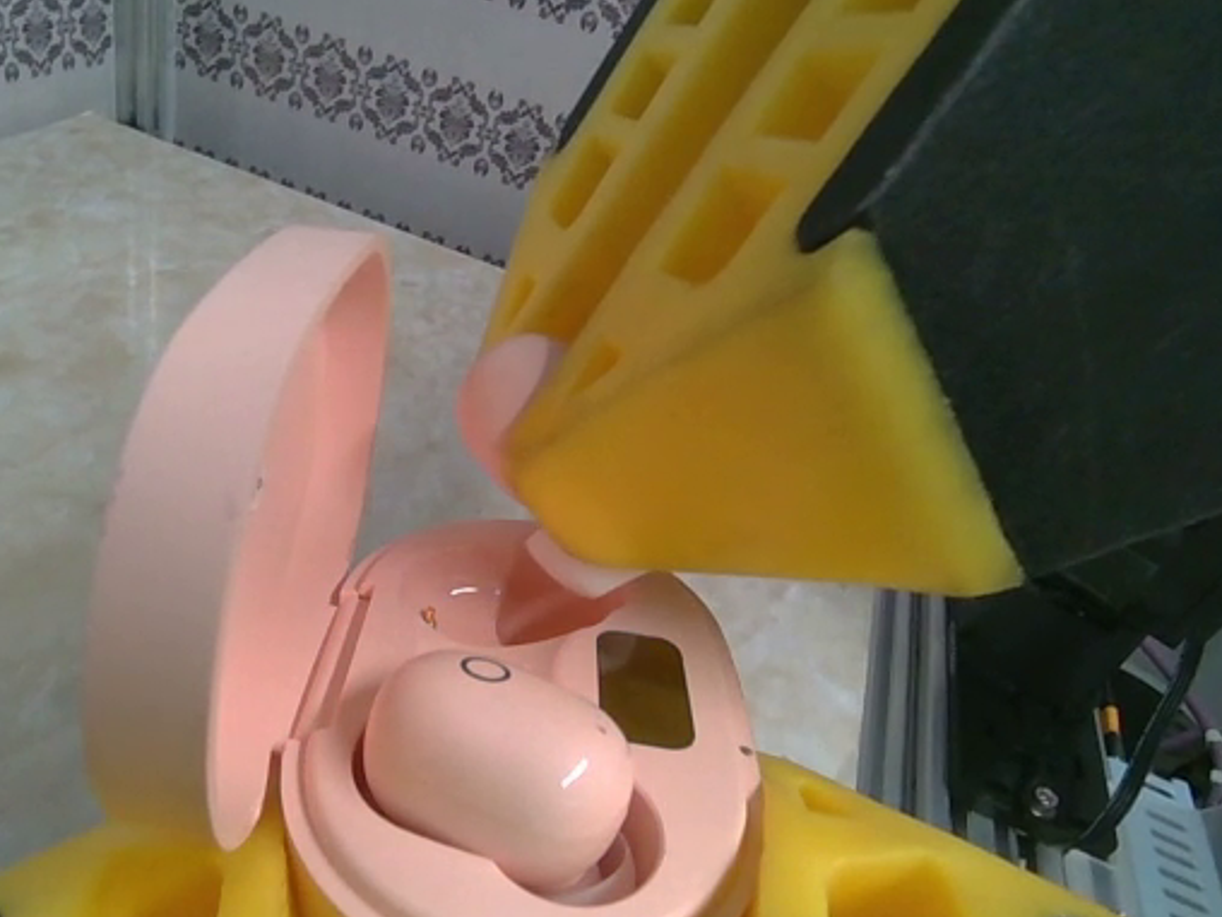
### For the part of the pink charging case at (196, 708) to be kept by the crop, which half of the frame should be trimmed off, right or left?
right

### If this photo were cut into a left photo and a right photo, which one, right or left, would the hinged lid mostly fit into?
left

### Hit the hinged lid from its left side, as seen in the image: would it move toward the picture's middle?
yes

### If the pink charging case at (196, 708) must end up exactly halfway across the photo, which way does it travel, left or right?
right

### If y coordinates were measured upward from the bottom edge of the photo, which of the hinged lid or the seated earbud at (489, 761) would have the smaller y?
the seated earbud

